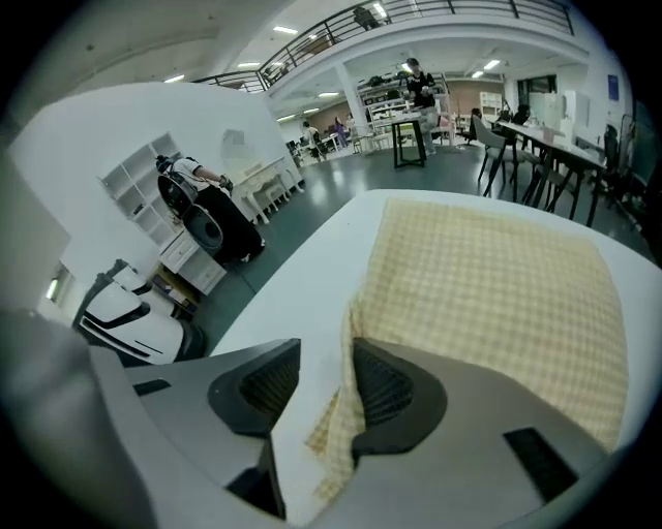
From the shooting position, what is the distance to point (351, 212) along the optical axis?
292 millimetres

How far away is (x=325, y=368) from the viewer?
0.129 m

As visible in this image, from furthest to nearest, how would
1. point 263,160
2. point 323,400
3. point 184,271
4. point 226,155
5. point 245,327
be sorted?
1. point 263,160
2. point 226,155
3. point 184,271
4. point 245,327
5. point 323,400

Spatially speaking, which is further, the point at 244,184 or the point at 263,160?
the point at 263,160

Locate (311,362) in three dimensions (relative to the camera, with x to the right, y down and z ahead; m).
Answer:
(-0.015, 0.099, 0.138)

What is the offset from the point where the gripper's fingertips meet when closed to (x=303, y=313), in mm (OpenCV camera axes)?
(-22, 10, 74)

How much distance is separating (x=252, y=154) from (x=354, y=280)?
3125mm

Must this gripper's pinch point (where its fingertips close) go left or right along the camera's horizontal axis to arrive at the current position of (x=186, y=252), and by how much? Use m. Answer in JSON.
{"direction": "left", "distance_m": 1.432}

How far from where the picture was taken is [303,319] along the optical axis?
0.574ft

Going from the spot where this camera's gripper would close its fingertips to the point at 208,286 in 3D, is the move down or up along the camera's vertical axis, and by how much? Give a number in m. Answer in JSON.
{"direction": "down", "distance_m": 0.272}

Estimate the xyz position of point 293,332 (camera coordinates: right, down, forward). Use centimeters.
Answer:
(-3.9, 8.1, 16.8)

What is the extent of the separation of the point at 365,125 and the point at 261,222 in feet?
11.255

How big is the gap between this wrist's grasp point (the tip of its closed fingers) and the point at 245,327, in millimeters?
142

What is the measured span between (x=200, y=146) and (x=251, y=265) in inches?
75.11

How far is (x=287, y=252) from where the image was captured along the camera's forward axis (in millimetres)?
1704

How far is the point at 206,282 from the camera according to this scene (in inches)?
65.28

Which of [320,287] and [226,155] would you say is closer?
[320,287]

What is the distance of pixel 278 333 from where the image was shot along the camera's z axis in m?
0.173

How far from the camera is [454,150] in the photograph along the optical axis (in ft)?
7.518

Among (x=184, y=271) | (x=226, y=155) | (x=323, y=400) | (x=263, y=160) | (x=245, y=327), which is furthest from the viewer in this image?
(x=263, y=160)

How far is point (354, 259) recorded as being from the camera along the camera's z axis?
0.687ft

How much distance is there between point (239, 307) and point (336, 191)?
211.6 centimetres

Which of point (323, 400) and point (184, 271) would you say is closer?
point (323, 400)

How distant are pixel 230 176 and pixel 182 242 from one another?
1384 mm

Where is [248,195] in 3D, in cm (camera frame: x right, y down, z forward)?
(-117.7, -97.9, 210.7)

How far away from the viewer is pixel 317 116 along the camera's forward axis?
5146 mm

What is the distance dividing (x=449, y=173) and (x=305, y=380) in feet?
8.905
